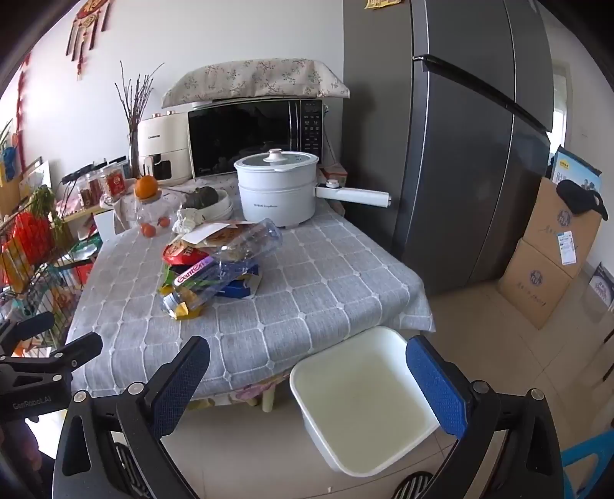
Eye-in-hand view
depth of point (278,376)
36.9 centimetres
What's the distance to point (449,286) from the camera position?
81.8 centimetres
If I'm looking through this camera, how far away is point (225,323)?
37.1 centimetres
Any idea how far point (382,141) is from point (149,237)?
79.4 centimetres
